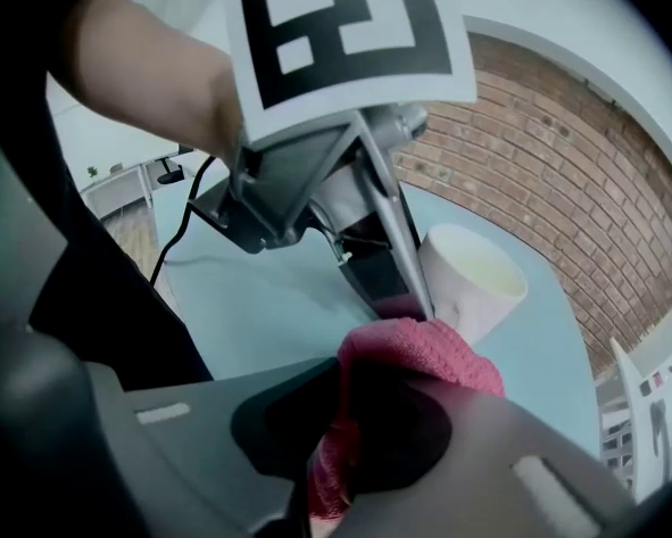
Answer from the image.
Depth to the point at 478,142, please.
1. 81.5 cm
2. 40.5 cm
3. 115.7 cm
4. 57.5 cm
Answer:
2.
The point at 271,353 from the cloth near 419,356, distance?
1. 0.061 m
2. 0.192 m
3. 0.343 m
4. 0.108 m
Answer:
4.
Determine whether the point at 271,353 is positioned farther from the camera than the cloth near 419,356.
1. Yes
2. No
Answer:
1.
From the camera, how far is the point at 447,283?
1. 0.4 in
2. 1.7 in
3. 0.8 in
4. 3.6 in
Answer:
4.
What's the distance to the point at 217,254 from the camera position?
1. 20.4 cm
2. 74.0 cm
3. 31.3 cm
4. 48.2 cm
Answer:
1.
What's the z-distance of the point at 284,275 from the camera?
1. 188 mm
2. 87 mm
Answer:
1.
